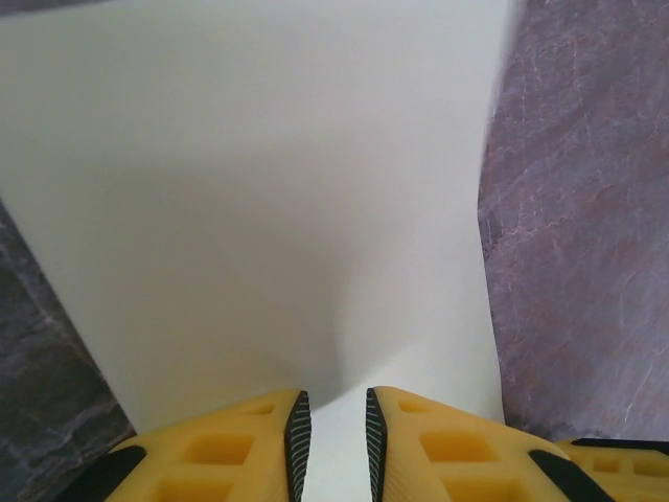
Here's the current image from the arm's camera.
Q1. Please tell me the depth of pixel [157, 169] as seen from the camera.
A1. Around 0.064 m.

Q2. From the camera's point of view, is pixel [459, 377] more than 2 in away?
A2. yes

